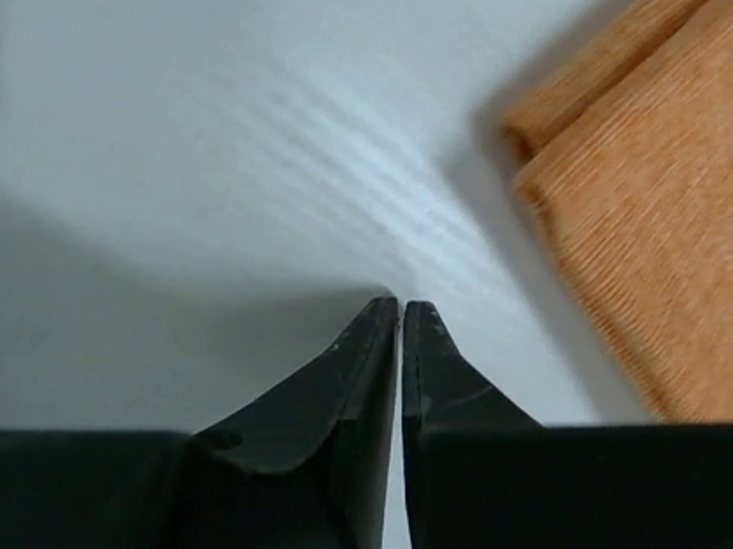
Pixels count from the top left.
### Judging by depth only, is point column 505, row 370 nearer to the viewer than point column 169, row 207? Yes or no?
no

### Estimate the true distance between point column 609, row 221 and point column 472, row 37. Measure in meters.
0.051 metres

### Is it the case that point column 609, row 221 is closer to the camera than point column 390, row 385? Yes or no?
no

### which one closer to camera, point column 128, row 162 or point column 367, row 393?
point column 367, row 393

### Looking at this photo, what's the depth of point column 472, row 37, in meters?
0.148 metres

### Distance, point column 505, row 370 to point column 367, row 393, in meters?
0.080 metres

